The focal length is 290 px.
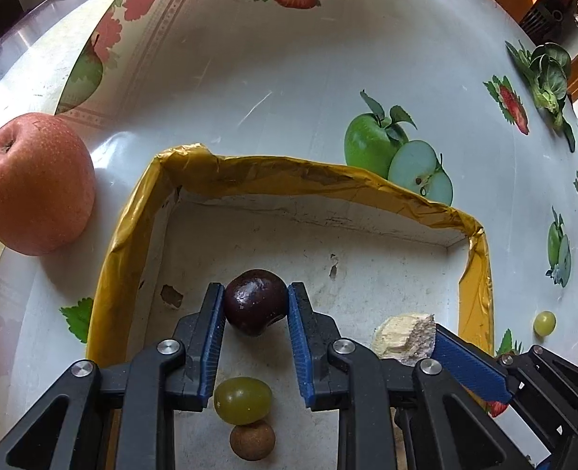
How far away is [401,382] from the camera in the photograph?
0.069 metres

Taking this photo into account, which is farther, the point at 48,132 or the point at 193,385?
the point at 48,132

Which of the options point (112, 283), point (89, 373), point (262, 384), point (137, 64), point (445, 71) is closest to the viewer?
point (89, 373)

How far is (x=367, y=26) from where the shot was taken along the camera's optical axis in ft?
0.597

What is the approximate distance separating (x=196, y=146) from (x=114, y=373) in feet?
0.284

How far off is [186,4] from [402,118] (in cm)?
17.1

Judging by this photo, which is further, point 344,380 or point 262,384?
point 262,384

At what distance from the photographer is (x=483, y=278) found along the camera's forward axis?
5.61 inches

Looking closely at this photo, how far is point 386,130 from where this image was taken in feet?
0.587

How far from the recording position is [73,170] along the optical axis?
0.338ft

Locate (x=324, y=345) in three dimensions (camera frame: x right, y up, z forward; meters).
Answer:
(0.011, -0.033, 0.083)

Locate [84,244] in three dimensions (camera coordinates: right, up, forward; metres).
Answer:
(-0.110, -0.007, 0.129)

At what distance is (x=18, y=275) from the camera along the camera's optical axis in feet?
0.372

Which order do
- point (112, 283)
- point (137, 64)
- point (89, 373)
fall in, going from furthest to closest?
1. point (137, 64)
2. point (112, 283)
3. point (89, 373)

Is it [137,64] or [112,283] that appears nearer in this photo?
[112,283]

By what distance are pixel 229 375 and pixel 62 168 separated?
0.125 meters

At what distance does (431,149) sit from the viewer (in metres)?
0.185

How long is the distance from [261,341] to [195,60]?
0.569ft

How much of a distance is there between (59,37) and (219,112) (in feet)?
0.879

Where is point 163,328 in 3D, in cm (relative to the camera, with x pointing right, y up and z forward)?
(-5.9, -4.6, 12.6)

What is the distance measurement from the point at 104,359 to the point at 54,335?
7.0 cm

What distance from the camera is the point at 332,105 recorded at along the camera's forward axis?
0.173m

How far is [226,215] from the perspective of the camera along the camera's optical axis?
14.6cm
